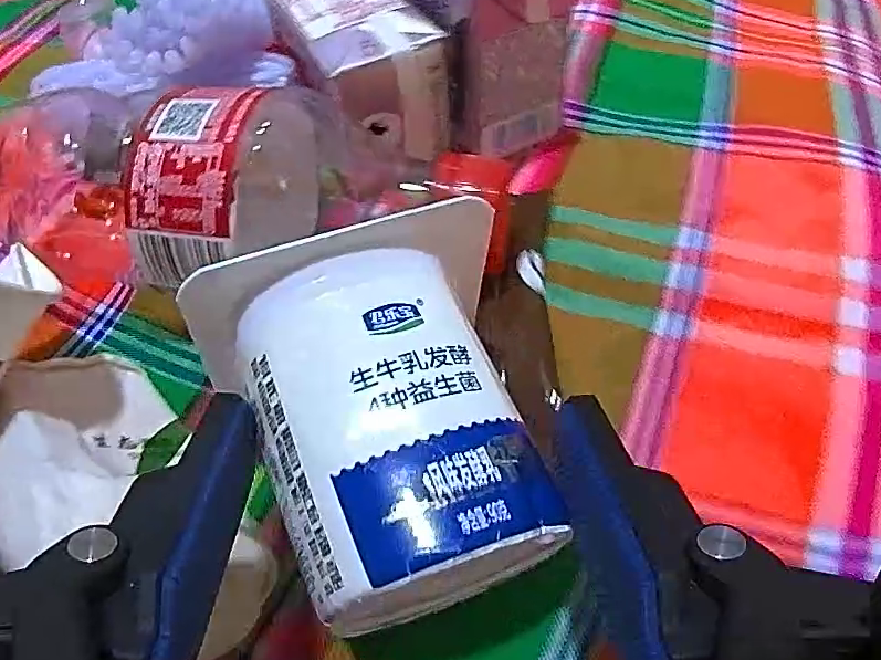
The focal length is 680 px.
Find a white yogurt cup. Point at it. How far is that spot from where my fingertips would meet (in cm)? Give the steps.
Where the fingertips would meet: at (400, 434), depth ≈ 12.9 cm
White yogurt cup: at (391, 429), depth ≈ 10.1 cm
Ahead = object depth - fingertip depth = 10.1 - 12.9 = -2.8 cm
Right of the fingertips ≈ -0.2 cm
Down from the fingertips ≈ -0.9 cm
Straight-line distance = √(ahead² + right² + down²) = √((-2.8)² + (-0.2)² + (-0.9)²) = 2.9 cm
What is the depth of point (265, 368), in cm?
11.5
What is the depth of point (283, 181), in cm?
16.5
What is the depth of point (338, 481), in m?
0.099
